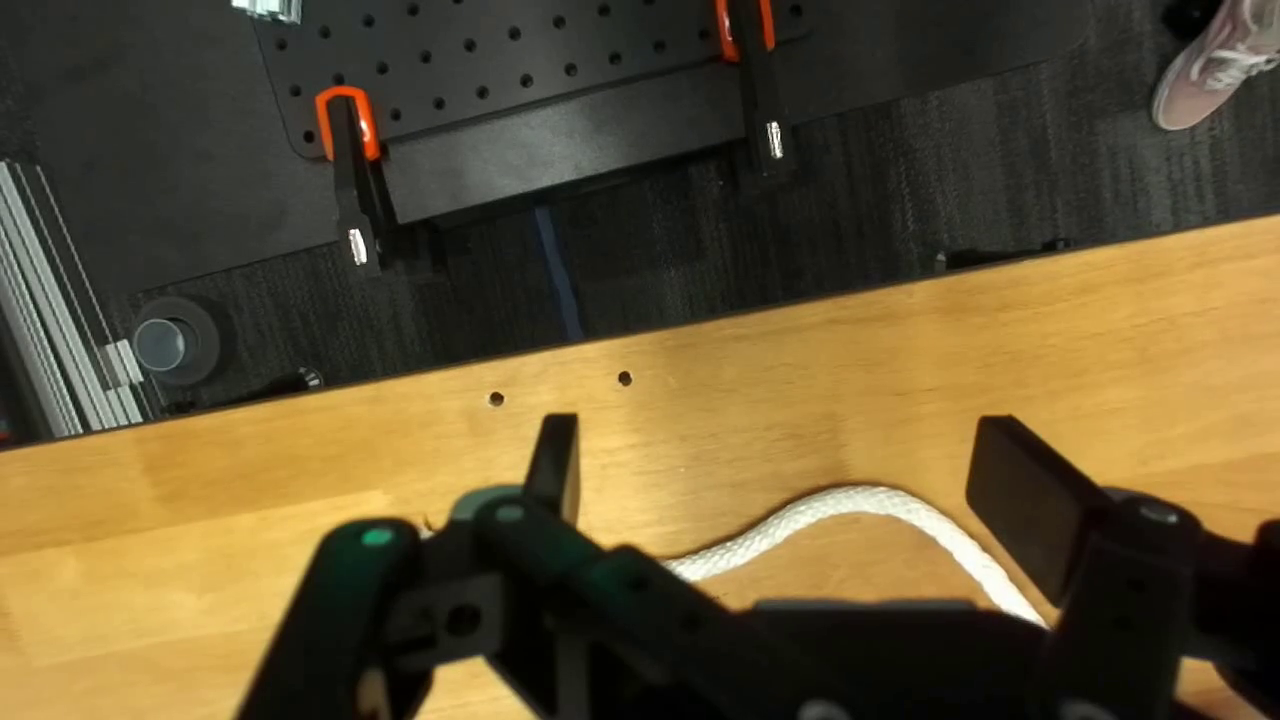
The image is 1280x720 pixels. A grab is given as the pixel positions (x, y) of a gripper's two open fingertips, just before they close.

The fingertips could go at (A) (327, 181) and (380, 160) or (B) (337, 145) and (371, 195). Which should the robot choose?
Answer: A

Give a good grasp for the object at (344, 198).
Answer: [[328, 194], [393, 179]]

